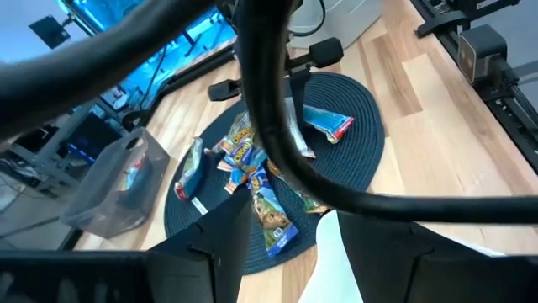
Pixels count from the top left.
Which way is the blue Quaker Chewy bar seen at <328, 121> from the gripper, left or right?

right

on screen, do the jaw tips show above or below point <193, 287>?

above

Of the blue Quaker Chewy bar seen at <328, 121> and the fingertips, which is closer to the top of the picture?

the blue Quaker Chewy bar seen at <328, 121>

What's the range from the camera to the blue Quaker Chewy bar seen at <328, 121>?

14.1 in

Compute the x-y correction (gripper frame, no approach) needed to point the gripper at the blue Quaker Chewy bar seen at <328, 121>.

2.5 in right; 1.0 in down

